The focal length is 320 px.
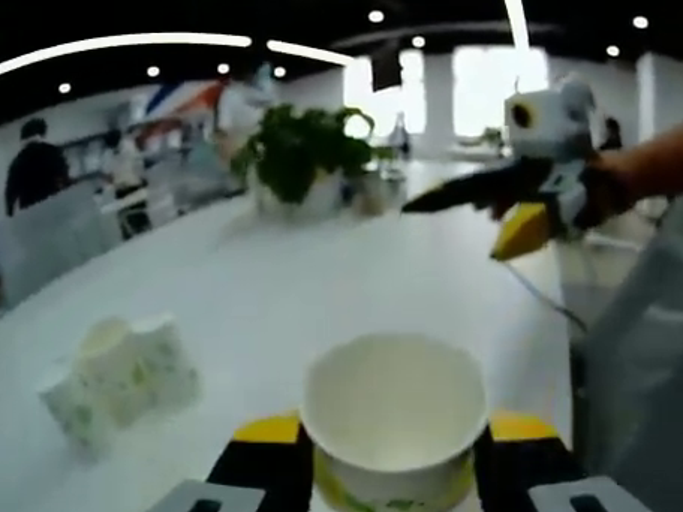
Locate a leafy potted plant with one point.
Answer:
[306, 150]

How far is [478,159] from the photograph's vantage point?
2.908m

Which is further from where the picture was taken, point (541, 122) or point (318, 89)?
point (318, 89)

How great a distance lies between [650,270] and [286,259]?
537 mm

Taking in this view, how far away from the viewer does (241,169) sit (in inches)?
30.09

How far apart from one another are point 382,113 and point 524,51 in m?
2.732

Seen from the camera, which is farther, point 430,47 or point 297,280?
point 430,47

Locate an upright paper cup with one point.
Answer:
(394,419)

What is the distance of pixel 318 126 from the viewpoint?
0.700 metres

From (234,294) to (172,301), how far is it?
113mm

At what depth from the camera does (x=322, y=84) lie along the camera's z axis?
5478mm

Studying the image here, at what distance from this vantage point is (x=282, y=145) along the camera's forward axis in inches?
27.41

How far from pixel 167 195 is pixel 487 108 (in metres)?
4.623

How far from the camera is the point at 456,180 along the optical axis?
291mm

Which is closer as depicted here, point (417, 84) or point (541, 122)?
point (541, 122)

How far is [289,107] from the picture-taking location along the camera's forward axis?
32.21 inches

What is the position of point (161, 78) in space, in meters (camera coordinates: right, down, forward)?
(-3.067, -2.925, 4.056)

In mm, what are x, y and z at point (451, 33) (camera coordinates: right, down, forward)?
(1671, -3787, 4187)

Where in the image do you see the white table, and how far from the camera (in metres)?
(324, 270), 0.512 metres

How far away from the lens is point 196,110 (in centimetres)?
461.1
